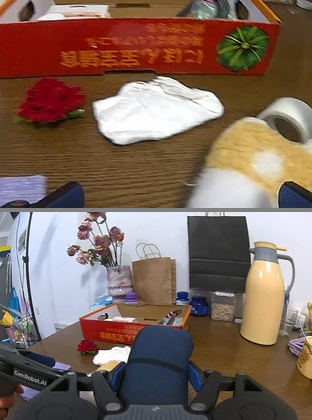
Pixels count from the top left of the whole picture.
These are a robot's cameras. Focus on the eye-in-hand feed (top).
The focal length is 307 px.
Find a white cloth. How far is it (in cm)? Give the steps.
Position in the image: (155, 110)
Edges: (96, 120), (216, 96)
Span in pixels = √((216 - 96)² + (120 - 96)²) = 122 px
Real span ≈ 11.5 cm
Depth = focal length · real span / span in pixels = 307 · 11.5 / 122 = 28.9 cm
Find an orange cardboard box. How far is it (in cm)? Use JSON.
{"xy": [130, 48], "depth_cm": 30.9}
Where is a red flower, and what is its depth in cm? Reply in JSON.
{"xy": [50, 102], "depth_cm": 24.4}
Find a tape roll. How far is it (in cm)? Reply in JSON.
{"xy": [290, 118], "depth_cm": 21.9}
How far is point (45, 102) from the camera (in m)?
0.24
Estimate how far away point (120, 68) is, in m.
0.32
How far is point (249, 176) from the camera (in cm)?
17.1
